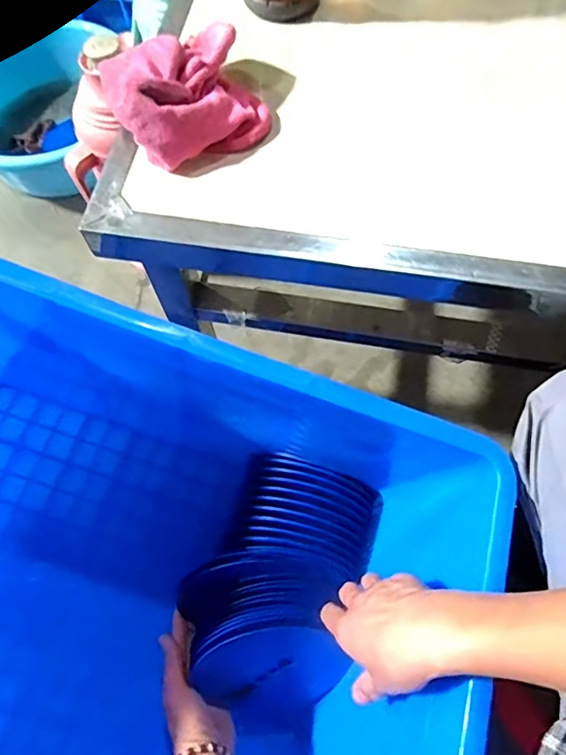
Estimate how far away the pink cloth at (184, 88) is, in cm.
44.6
